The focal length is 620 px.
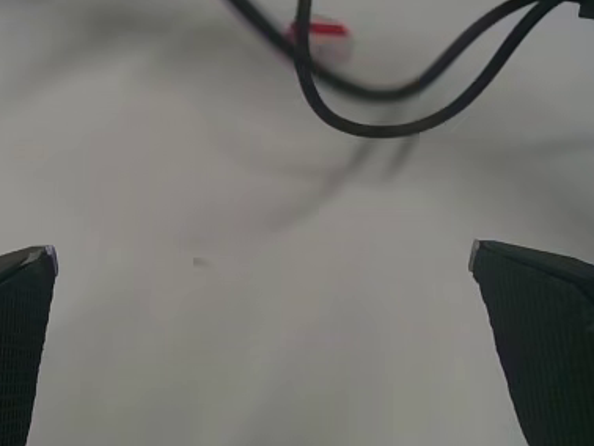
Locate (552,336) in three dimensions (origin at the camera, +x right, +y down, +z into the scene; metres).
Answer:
(0.033, 0.015, 0.085)

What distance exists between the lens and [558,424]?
0.273ft

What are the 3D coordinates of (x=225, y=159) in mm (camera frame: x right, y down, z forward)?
(-30, -27, 261)

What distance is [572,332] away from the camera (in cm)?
8.0

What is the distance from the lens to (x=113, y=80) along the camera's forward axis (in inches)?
10.78

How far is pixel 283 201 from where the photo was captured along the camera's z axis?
0.254m

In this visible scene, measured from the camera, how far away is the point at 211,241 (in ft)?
0.747

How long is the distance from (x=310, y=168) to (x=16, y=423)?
20.6cm

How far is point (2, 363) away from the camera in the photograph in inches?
2.90

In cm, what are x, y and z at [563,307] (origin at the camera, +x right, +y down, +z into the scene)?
(3.3, 1.1, 8.2)

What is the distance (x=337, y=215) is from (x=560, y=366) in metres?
0.178

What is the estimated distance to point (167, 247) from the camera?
0.716 feet

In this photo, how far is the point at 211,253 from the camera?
223mm

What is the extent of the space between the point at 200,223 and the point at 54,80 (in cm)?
9.9

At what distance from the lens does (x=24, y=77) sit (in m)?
0.258
